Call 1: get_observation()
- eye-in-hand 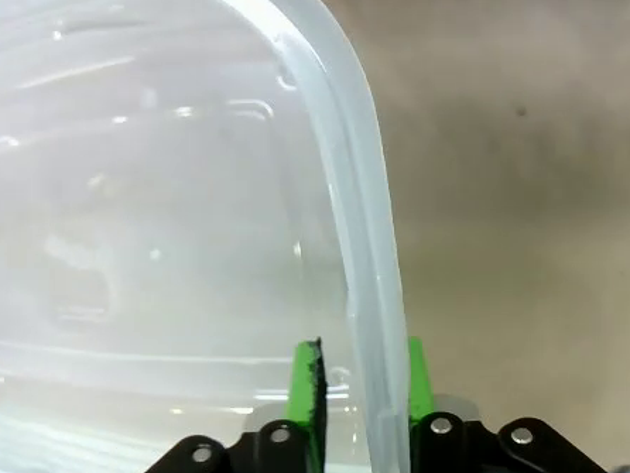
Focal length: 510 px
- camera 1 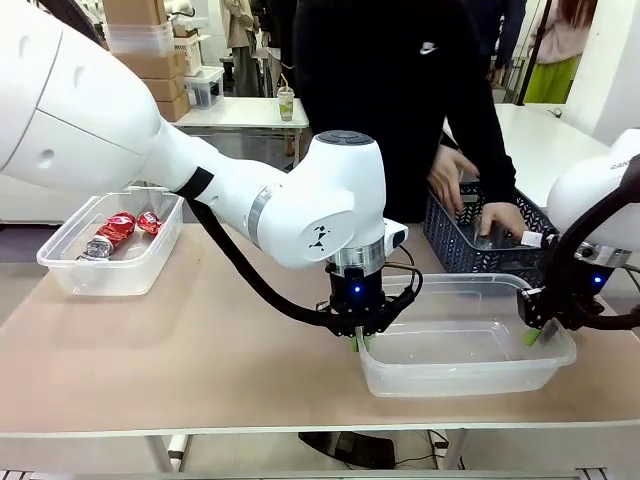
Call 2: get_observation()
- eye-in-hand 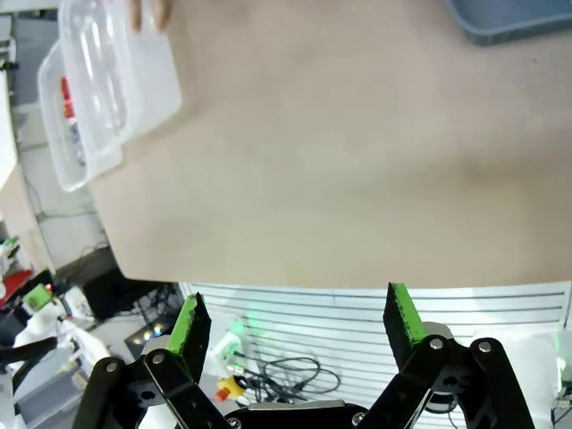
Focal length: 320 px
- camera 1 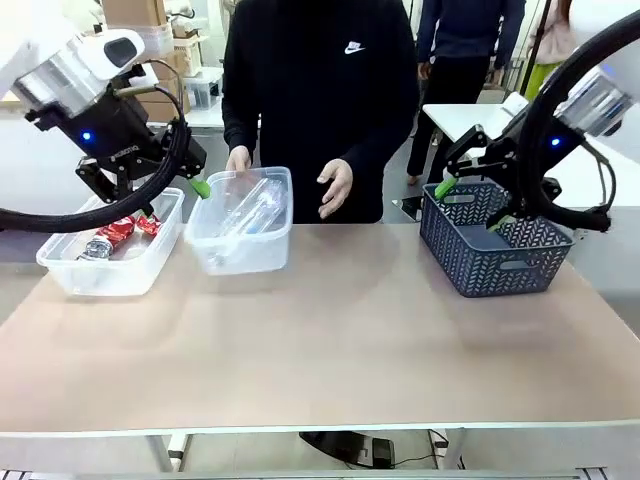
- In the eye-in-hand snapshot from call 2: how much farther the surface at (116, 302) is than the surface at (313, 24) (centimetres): 137
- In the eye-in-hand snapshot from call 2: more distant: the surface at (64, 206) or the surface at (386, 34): surface at (64, 206)
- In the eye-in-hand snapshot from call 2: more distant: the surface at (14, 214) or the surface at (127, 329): surface at (127, 329)
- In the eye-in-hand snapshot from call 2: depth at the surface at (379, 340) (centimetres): 64
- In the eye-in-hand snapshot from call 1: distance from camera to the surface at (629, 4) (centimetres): 13
